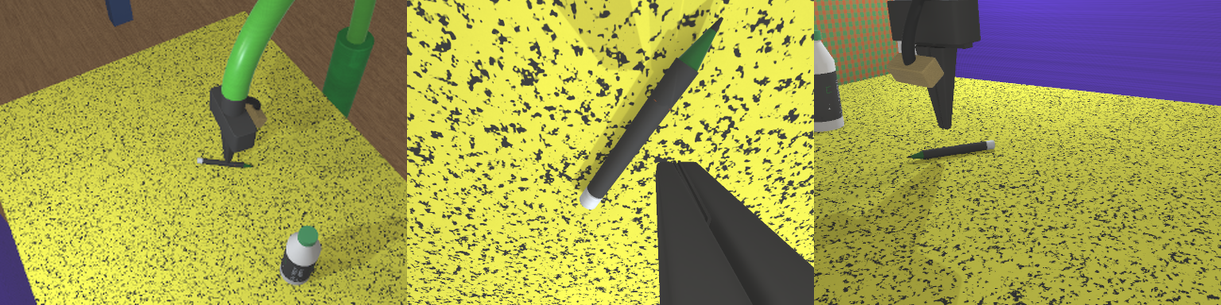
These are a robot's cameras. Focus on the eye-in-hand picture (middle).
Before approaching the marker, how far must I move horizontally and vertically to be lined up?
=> Left 0.008 meters, then up 0.014 meters
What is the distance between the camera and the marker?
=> 0.106 meters
